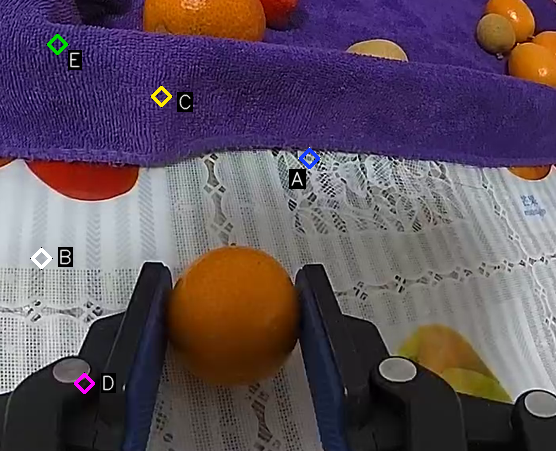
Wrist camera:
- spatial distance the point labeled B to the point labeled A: 3.8in
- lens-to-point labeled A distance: 6.9in
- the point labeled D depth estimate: 2.9in
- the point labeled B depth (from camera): 4.8in
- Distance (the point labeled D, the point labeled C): 3.4in
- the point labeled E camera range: 4.6in
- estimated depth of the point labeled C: 5.2in
